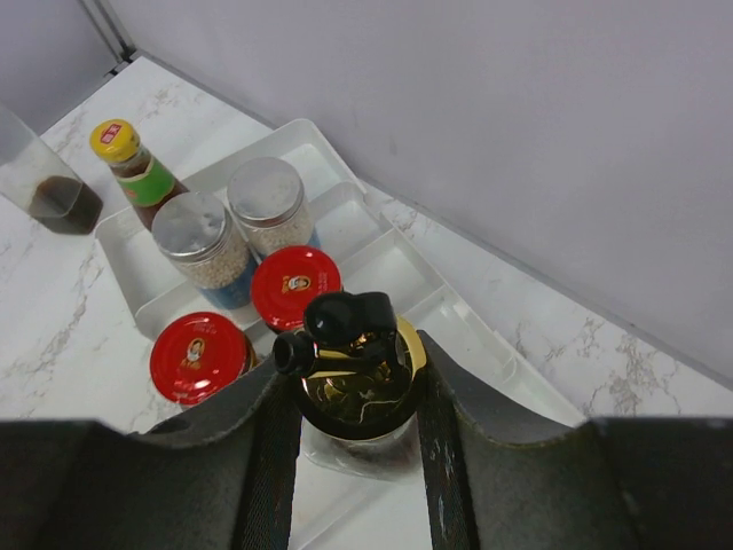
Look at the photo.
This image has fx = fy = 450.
Distance to the yellow-capped sauce bottle at 117,143 exceeds distance to the spot at 503,400 by how much?
(A) 4.9 cm
(B) 10.8 cm
(C) 23.6 cm
=> C
Which is at a greater distance from the camera, the spot at 677,399 or the spot at 178,425?
(A) the spot at 178,425
(B) the spot at 677,399
=> B
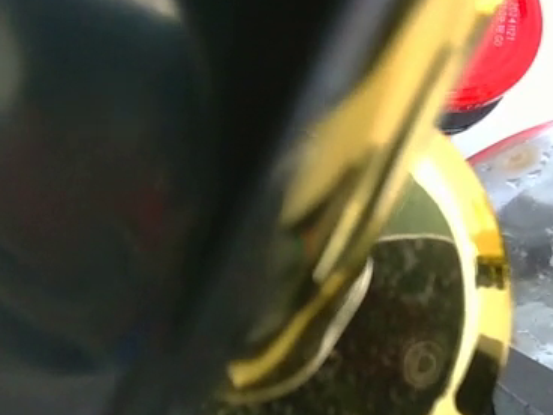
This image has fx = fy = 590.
Distance to the red lid at 499,21 exceeds distance to the spot at 427,325 by how much?
(A) 25.0 cm
(B) 13.9 cm
=> B
Which is at a greater distance from the camera, the spot at 349,366 or the spot at 531,116?
(A) the spot at 531,116
(B) the spot at 349,366
=> A
